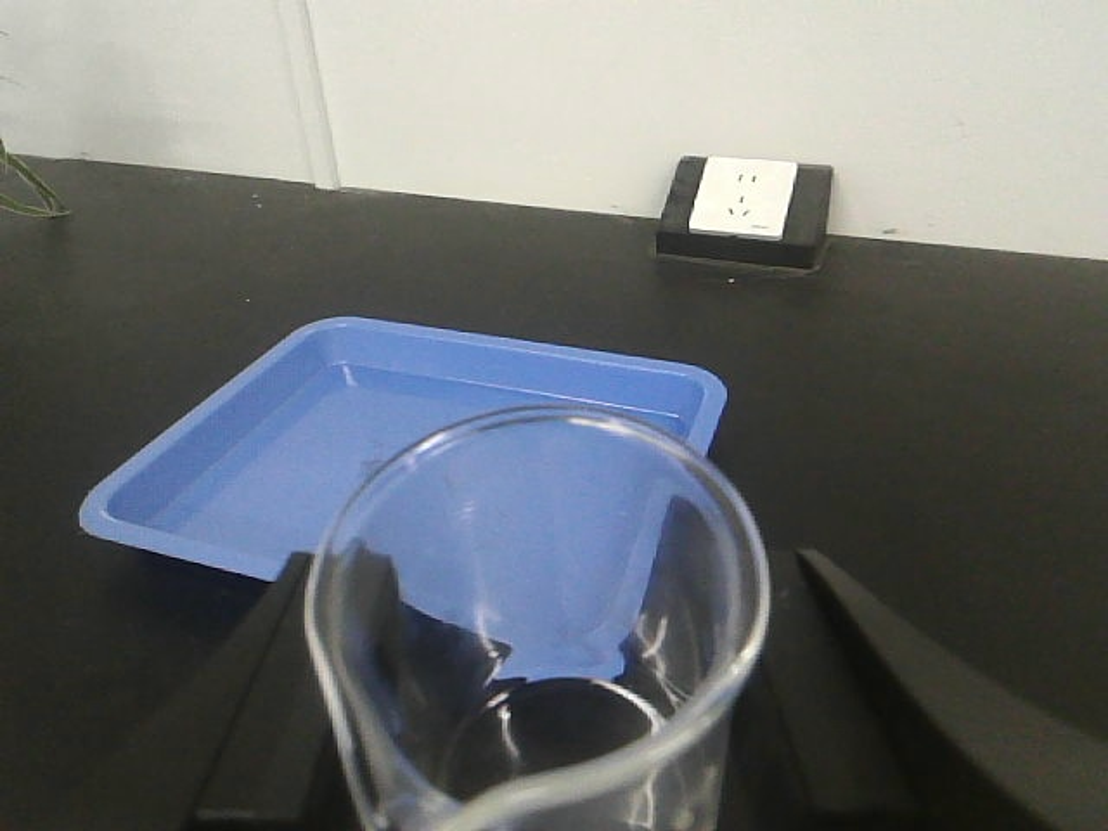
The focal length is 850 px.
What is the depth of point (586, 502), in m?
0.126
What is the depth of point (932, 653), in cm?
8.8
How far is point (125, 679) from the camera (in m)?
0.416
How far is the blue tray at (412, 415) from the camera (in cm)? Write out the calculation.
Actual size ≈ 34.1 cm
Edges: (80, 514), (617, 355)
Apparent size = √((617 − 80)² + (514 − 355)²) = 560 px
Depth = focal length × actual size / apparent size = 850 × 34.1 / 560 = 51.8 cm
